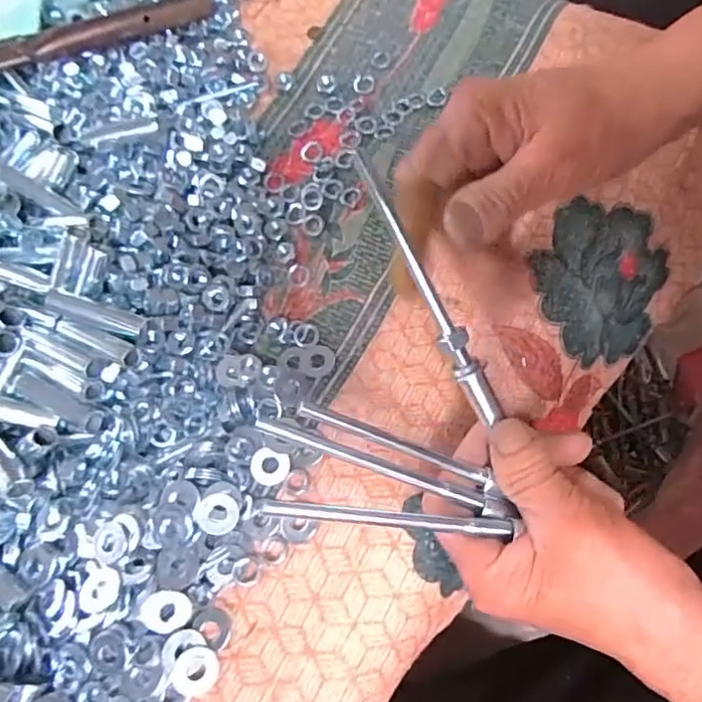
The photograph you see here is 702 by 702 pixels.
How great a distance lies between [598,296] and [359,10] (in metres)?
0.25

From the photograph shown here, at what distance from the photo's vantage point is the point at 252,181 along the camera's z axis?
36.6cm

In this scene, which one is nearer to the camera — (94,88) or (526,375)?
(526,375)

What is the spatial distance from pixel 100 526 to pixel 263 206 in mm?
190

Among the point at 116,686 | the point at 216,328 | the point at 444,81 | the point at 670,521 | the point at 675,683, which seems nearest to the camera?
the point at 675,683

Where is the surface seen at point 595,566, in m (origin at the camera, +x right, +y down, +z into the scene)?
(0.091, 0.080, 0.208)

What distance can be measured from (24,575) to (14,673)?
4.1 cm

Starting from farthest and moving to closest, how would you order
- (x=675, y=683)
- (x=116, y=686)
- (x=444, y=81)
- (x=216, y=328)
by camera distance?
(x=444, y=81), (x=216, y=328), (x=116, y=686), (x=675, y=683)

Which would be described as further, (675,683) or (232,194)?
(232,194)

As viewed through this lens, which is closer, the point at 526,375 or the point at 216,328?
the point at 526,375

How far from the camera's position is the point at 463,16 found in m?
0.37

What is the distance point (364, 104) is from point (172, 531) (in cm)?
26.5

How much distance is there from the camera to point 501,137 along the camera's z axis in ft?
0.78

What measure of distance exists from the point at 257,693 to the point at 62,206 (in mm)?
257

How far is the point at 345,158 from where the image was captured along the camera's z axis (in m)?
0.36

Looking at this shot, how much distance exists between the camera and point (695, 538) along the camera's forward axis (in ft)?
1.30

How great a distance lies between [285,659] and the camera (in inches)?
10.46

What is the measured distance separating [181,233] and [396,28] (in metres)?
0.19

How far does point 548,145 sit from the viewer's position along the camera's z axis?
0.22 m

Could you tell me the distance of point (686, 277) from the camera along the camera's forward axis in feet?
1.08

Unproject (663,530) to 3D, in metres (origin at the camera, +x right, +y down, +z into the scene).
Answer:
(0.234, 0.134, 0.412)

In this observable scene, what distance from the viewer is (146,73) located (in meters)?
0.38

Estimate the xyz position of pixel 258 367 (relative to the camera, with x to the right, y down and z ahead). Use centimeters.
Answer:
(-4.6, 0.8, 31.4)
